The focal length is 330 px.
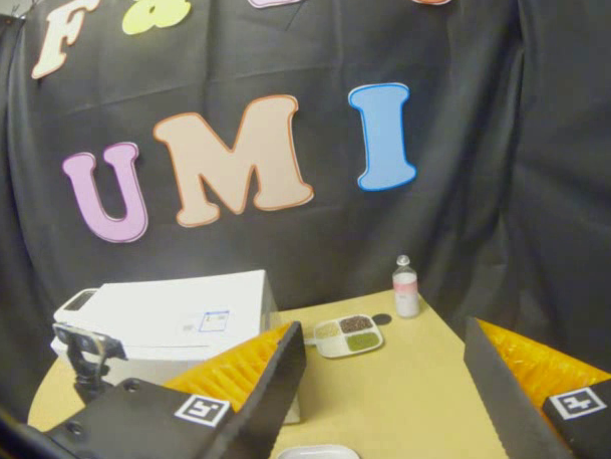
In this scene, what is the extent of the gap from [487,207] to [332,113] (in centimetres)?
53.6

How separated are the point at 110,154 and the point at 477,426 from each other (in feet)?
3.489

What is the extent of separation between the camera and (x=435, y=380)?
0.539 meters

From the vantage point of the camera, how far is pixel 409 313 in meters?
0.745

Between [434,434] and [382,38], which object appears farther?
[382,38]

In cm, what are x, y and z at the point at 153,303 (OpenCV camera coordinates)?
(-31.3, 17.3, 57.9)

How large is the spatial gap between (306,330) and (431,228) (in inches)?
17.99

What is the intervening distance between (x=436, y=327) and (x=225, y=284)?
490mm

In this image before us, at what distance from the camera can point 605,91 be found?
407 mm

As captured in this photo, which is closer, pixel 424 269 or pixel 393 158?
pixel 393 158

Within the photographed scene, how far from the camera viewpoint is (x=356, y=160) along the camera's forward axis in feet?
2.496

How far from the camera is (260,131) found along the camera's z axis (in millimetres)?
720

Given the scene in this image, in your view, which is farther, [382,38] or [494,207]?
[494,207]

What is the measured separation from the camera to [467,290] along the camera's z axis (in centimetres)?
93.3

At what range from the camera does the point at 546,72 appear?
0.568m

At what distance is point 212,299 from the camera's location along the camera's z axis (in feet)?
1.891

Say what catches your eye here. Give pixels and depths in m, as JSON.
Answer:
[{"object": "divided dish", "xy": [345, 335], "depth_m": 0.735}]

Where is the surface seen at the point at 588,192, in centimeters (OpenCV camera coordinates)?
(65.2, -7.9, 52.9)
